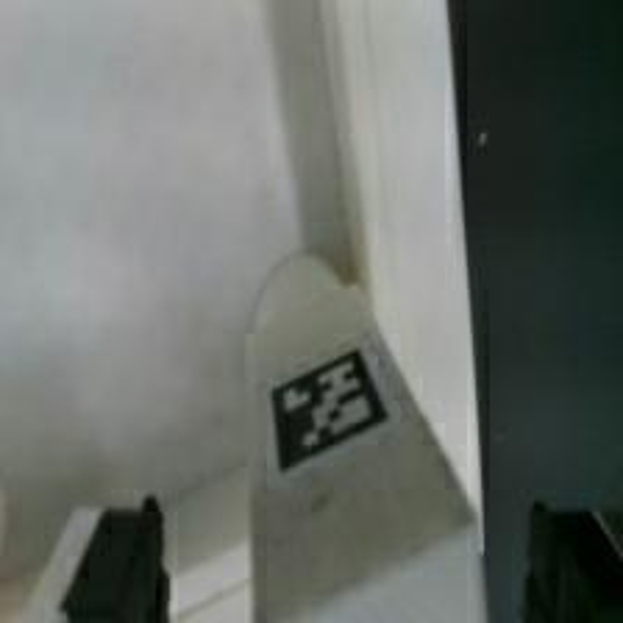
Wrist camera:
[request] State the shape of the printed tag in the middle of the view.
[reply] Roughly square
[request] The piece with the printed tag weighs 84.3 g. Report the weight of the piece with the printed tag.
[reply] The piece with the printed tag weighs 84.3 g.
[request] Tell me: point (6, 251) or the spot at (329, 404), which is nearer the camera?
[reply] the spot at (329, 404)
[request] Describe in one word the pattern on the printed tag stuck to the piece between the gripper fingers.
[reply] Pixelated
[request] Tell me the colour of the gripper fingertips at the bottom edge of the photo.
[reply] The gripper fingertips are black.
